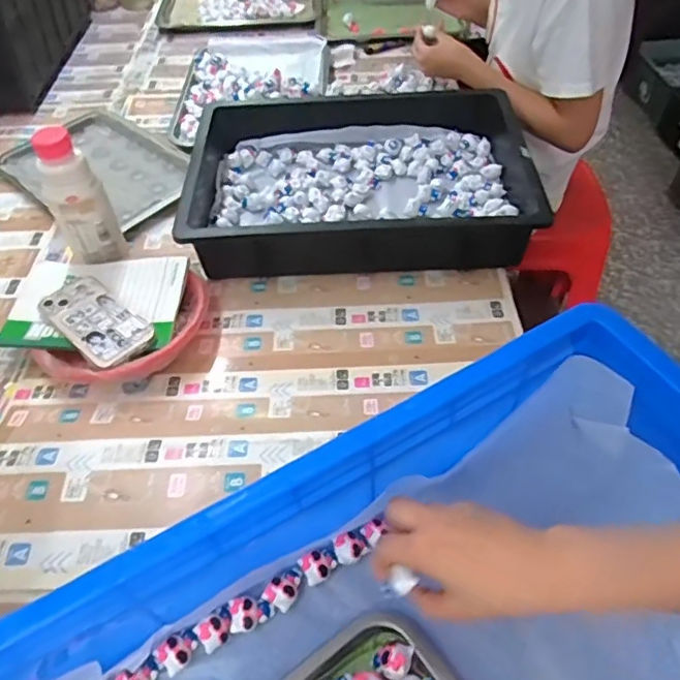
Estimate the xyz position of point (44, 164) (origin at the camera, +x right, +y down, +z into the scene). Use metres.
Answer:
(-0.328, -0.195, 0.651)

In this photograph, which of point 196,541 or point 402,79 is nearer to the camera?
point 196,541

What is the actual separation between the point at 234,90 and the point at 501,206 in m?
0.511

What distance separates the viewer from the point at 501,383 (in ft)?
1.559

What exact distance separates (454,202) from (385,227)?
178 millimetres

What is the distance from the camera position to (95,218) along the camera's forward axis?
70.4 cm

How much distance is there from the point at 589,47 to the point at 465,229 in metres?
0.341

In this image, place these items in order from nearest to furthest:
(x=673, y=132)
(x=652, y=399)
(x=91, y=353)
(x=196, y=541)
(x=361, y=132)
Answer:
(x=196, y=541), (x=652, y=399), (x=91, y=353), (x=361, y=132), (x=673, y=132)

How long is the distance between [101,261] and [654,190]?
1.756m

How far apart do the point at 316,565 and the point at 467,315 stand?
353 millimetres

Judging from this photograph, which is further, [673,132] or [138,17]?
[673,132]

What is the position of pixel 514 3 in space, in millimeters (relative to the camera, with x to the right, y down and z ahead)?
(253, -489, 852)

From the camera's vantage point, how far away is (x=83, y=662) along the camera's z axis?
42.4cm

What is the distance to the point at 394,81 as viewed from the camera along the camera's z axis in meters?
0.990

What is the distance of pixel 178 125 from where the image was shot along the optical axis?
3.197ft

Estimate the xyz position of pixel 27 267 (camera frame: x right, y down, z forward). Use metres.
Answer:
(-0.425, -0.099, 0.796)

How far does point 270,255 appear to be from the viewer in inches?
28.46

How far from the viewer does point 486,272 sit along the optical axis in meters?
0.745

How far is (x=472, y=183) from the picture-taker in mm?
817

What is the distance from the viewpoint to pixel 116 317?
0.666 metres

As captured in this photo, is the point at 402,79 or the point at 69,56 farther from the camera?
the point at 69,56

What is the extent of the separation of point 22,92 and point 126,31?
32.5cm

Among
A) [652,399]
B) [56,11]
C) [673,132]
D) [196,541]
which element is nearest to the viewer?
[196,541]
